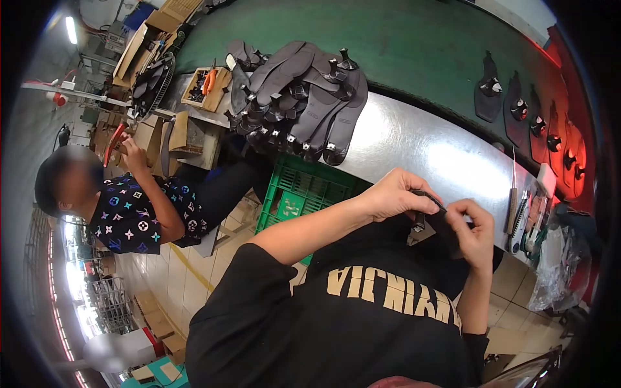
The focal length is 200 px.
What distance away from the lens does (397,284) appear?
223mm

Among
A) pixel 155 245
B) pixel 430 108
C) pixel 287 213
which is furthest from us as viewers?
pixel 287 213

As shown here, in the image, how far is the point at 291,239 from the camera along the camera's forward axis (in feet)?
1.02

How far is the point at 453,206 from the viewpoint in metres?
0.24

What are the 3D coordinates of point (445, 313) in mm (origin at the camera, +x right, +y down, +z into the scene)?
(191, 163, 185)

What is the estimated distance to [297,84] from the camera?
16.44 inches

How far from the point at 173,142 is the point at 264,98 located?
0.49 meters

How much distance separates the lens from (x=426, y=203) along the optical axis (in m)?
0.24

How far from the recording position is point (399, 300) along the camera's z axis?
0.671ft

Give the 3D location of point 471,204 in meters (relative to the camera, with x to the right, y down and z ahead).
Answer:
(0.239, 0.014, 0.214)

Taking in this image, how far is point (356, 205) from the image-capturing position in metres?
0.28

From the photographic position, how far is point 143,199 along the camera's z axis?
0.53 metres

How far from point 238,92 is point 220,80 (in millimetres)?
96

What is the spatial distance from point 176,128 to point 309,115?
57.7 cm

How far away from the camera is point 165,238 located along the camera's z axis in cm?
52.6

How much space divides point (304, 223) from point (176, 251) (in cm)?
260.4

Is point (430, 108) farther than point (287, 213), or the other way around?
point (287, 213)

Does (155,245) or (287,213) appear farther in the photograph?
(287,213)

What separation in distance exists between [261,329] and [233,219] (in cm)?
149.4

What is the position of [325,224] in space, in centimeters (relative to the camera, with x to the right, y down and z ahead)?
(2.9, 4.6, 29.7)

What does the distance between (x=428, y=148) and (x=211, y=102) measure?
2.096ft

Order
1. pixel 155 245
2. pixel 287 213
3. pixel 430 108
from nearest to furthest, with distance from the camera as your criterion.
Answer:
pixel 430 108 → pixel 155 245 → pixel 287 213
